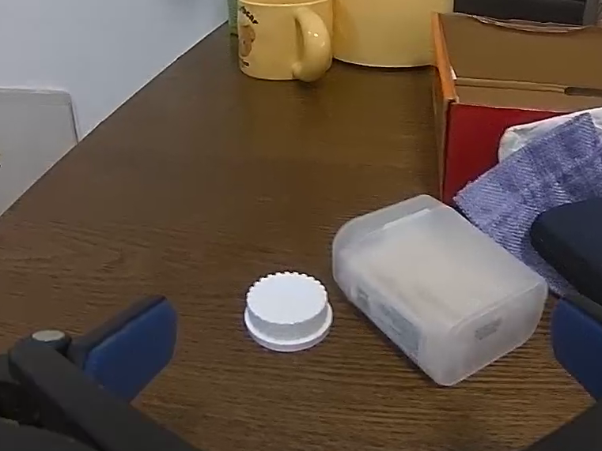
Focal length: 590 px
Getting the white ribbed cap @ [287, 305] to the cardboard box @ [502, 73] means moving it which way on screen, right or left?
right

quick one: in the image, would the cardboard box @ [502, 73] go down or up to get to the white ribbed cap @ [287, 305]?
down

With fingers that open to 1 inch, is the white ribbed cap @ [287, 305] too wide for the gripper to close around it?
yes

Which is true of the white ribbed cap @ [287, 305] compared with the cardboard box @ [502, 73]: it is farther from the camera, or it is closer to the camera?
closer

